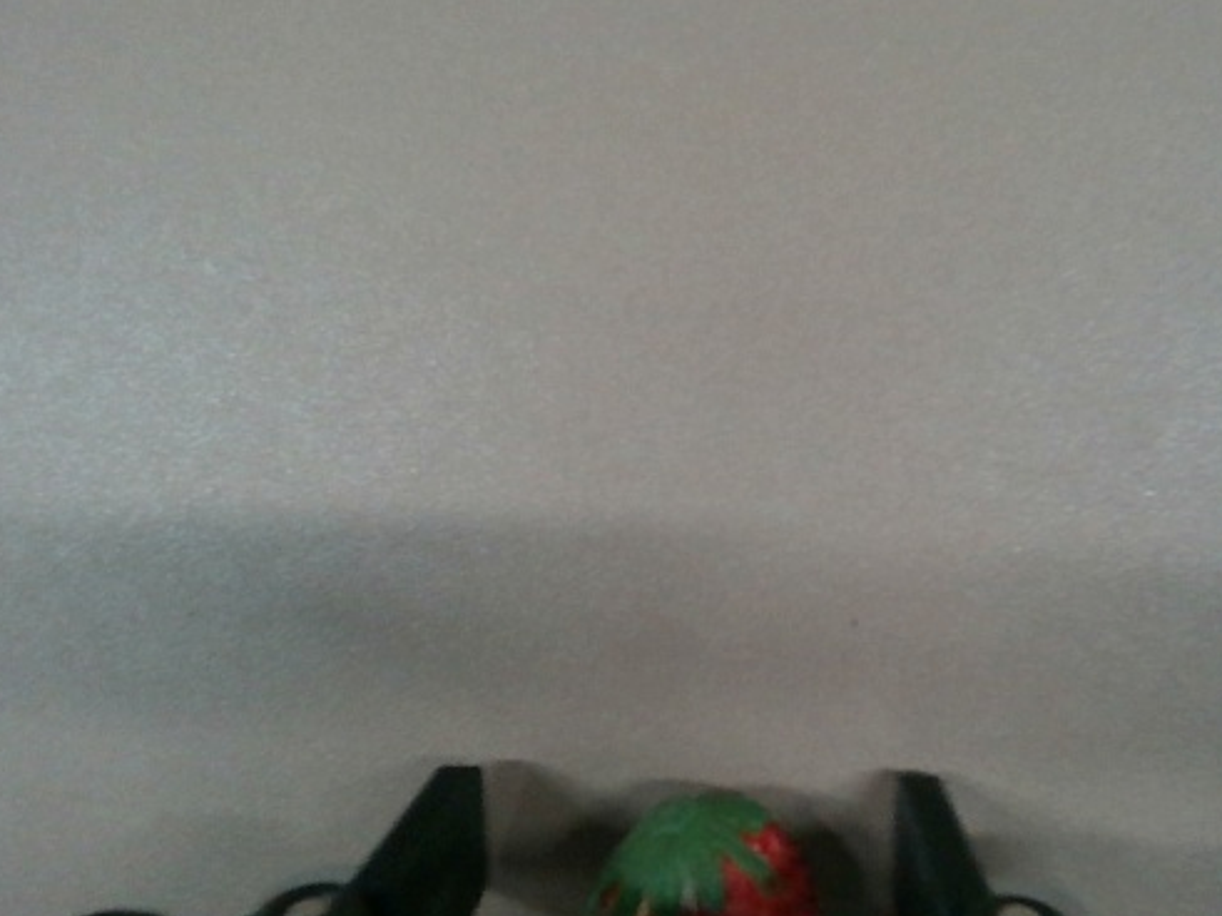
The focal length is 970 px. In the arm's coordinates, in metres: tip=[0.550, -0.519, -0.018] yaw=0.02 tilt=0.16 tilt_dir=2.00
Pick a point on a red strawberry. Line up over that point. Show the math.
Red strawberry: pixel (708, 897)
Where the gripper would land: (686, 848)
Offset right in the image ≈ 0.008 m
Offset up in the image ≈ 0.004 m
Image right, in the arm's axes = (cos(yaw), sin(yaw)) = (cos(0.02), sin(0.02)) = (1.000, 0.020)
Image up, in the arm's axes = (-sin(yaw), cos(yaw)) = (-0.020, 1.000)
Move = offset right * image right + offset up * image up = 0.008 * (1.000, 0.020) + 0.004 * (-0.020, 1.000) = (0.008, 0.004) m
Target = tip + move = (0.550, -0.519) + (0.008, 0.004) = (0.558, -0.515) m
Distance to move = sqrt(0.008^2 + 0.004^2) = 0.009 m
Lined up before the move (within 0.02 m)? 0.009 < 0.02, so yes
